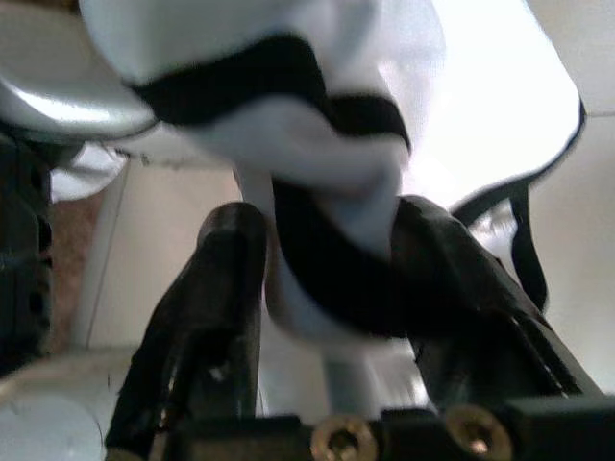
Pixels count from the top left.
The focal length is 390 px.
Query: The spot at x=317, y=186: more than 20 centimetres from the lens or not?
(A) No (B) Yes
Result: A
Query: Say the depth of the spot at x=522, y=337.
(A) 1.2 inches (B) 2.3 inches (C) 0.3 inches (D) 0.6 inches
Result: B
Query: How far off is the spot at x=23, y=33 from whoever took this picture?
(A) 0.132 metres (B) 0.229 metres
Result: B
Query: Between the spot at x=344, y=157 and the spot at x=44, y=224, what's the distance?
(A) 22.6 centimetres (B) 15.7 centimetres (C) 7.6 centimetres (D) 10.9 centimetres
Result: A
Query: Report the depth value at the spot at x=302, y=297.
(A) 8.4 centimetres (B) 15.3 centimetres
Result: A
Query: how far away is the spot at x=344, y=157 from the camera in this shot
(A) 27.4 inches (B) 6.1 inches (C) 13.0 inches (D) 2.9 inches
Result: D
